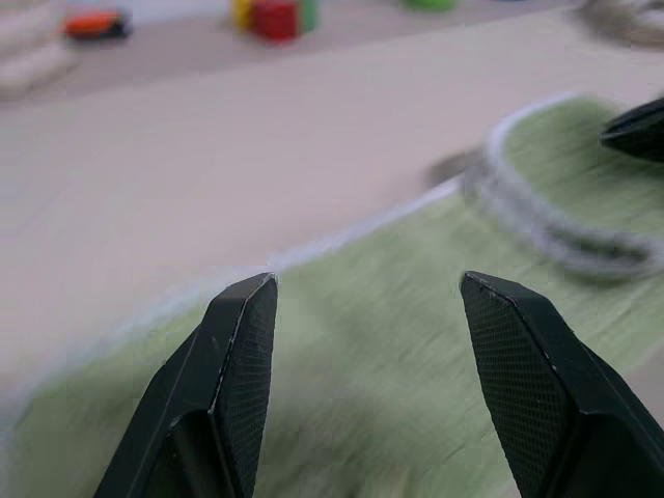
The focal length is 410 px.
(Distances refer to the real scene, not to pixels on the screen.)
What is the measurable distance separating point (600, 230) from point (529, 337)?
0.14 m

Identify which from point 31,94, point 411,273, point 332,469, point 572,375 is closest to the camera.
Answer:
point 572,375

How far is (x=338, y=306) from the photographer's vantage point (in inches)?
6.30

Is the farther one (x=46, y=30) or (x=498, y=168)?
(x=46, y=30)

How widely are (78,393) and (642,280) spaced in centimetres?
22.2

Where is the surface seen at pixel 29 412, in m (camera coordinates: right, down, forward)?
(-0.093, 0.050, 0.125)

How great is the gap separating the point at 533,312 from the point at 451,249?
11.3cm

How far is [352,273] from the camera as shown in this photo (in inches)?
6.81

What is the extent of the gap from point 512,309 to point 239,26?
483 millimetres

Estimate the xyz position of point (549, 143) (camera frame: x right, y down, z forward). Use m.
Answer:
(0.118, -0.058, 0.222)

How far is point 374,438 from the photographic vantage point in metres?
0.12

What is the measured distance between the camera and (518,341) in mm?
74

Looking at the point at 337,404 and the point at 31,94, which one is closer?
the point at 337,404

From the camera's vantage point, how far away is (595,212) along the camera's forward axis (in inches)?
7.56

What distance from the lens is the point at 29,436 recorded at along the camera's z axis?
120 millimetres

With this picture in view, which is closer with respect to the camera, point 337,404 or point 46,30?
point 337,404

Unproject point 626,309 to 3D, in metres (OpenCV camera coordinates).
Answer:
(0.122, 0.024, 0.168)

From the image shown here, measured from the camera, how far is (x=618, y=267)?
0.17 m

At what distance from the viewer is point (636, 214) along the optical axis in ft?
0.62

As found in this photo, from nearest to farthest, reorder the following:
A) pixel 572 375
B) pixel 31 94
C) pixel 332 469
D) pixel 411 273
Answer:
pixel 572 375
pixel 332 469
pixel 411 273
pixel 31 94

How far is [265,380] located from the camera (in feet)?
0.29

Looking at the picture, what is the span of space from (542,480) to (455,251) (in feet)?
0.42
